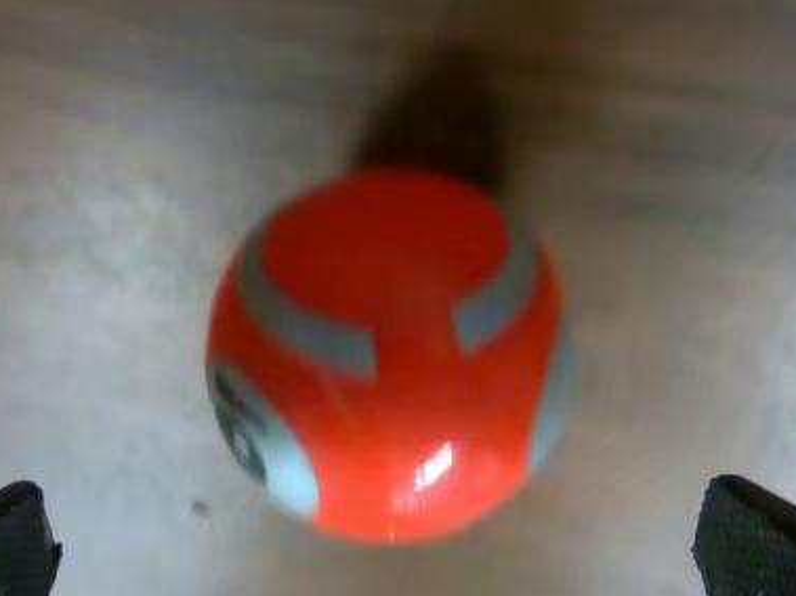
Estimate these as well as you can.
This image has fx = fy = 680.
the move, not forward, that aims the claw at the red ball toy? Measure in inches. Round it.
0 inches right and 1 inch up

